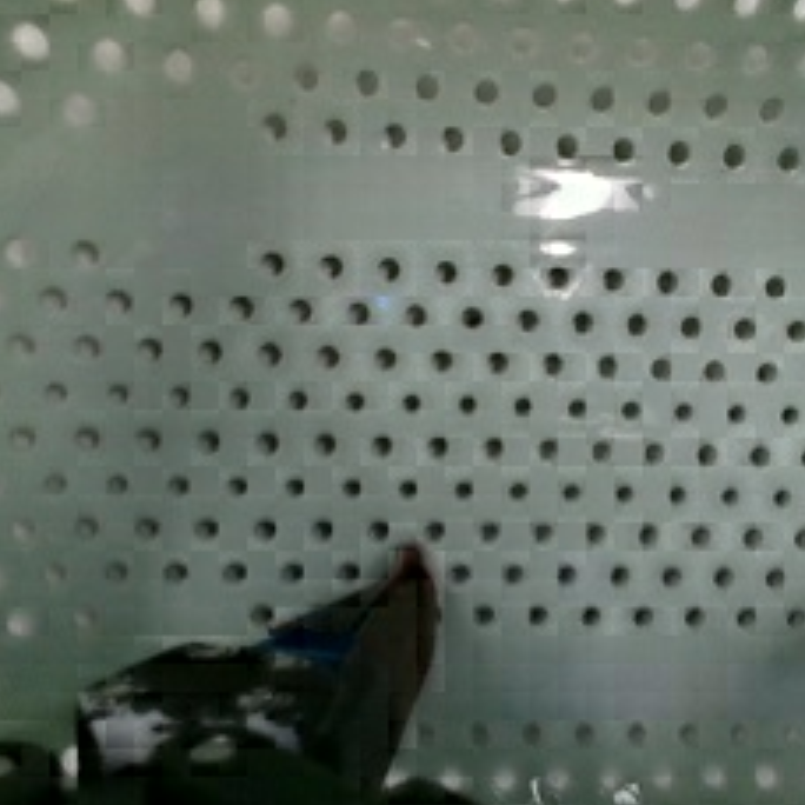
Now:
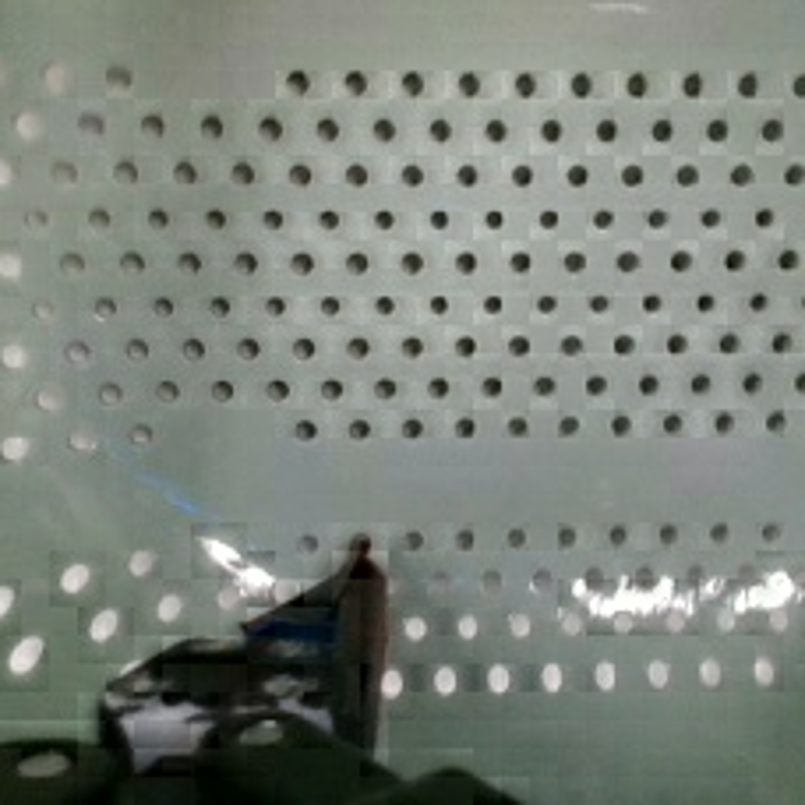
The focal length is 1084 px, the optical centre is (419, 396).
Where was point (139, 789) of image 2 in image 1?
on the gripper
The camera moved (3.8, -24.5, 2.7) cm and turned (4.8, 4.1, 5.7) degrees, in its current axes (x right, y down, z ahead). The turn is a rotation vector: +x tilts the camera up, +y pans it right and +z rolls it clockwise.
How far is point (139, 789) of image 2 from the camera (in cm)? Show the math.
In image 1: it moves with the camera, so can't triangulate
Depth ≈ 10.0 cm
